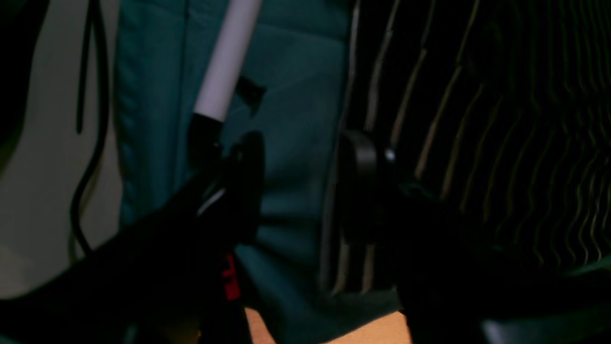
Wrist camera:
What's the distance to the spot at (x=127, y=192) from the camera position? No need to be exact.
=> From where the picture was taken, the spot at (x=127, y=192) is about 0.14 m away.
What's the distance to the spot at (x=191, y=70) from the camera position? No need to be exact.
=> From where the picture was taken, the spot at (x=191, y=70) is about 0.15 m away.
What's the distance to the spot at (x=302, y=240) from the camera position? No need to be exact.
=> From where the picture was taken, the spot at (x=302, y=240) is about 0.17 m away.
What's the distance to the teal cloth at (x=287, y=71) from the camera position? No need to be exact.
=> From where the picture was taken, the teal cloth at (x=287, y=71) is about 0.17 m away.
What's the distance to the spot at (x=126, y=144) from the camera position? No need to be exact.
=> From where the picture was taken, the spot at (x=126, y=144) is about 0.14 m away.
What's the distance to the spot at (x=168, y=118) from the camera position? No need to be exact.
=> From where the picture was taken, the spot at (x=168, y=118) is about 0.14 m away.
